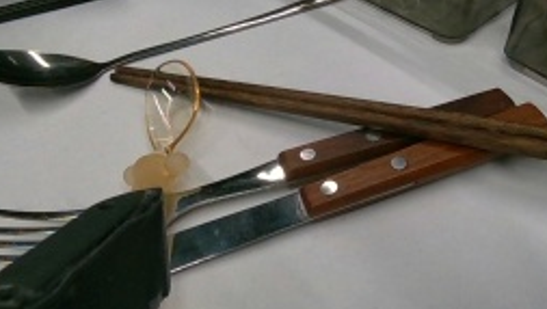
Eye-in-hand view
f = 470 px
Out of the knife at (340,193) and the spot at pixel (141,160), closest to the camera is the knife at (340,193).
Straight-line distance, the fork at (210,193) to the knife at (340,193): 5 cm.
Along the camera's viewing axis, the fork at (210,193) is 18 cm out.
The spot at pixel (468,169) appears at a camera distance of 17 cm.
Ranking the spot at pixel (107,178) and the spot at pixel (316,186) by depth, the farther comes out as the spot at pixel (107,178).
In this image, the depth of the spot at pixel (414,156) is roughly 16 cm.
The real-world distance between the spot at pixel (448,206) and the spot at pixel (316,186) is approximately 5 cm.
